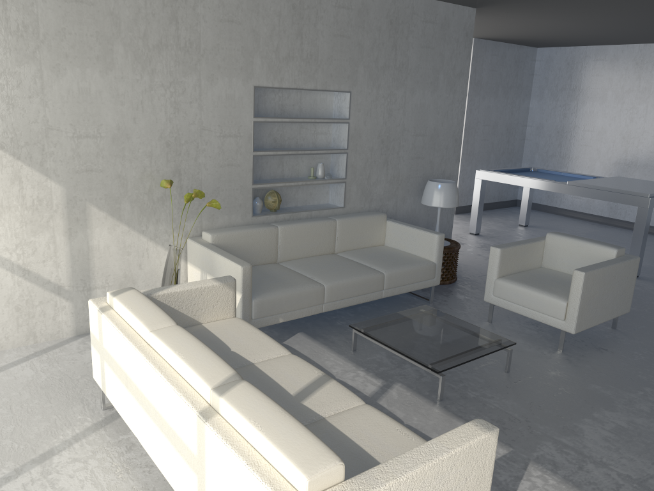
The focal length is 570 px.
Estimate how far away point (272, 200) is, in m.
4.581
